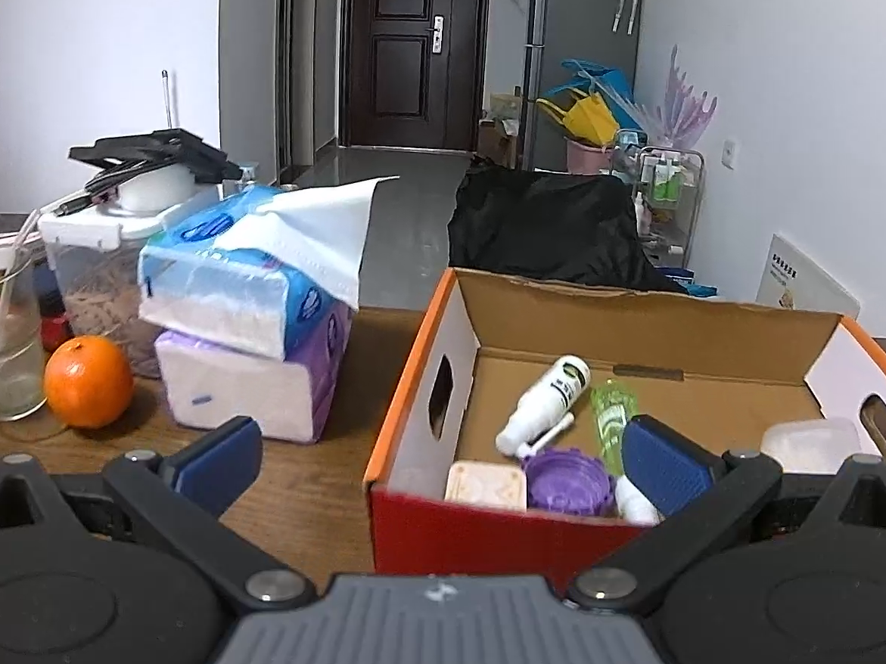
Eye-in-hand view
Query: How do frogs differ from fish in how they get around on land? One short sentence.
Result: Frogs have legs and can hop on land, while most fish can't move well out of water.
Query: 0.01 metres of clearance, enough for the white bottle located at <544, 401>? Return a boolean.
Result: false
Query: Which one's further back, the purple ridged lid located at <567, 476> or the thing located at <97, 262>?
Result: thing located at <97, 262>
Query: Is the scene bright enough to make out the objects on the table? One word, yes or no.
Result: Yes
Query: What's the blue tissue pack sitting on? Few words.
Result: a purple tissue pack
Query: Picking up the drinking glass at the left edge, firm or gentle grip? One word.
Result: Gentle
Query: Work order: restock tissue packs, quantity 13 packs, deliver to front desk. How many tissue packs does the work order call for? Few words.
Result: 13 packs
